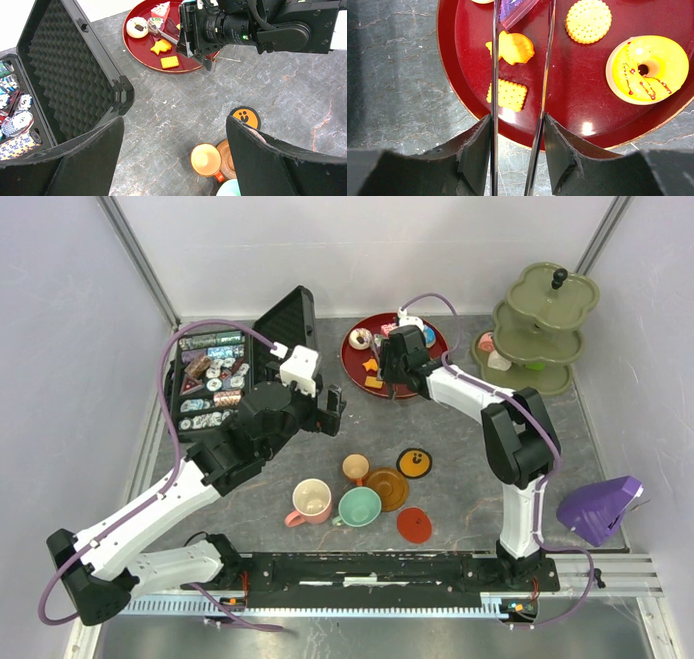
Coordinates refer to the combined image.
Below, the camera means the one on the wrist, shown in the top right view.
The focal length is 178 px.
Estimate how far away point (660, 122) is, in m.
0.167
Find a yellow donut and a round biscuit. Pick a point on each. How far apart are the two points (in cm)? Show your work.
Yellow donut: at (647, 69), depth ≈ 18.1 cm
Round biscuit: at (588, 20), depth ≈ 18.9 cm
Difference in the image plane ≈ 8.0 cm
Depth difference = 18.9 − 18.1 = 0.8 cm
Straight-line distance = √(difference in the image plane² + depth difference²) = √(8.0² + 0.8²) = 8.0 cm
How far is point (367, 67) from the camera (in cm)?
28.1
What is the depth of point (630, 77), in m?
0.166
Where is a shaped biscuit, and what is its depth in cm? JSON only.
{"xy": [516, 47], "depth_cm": 20.3}
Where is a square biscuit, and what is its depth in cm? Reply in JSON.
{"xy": [508, 95], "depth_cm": 21.6}
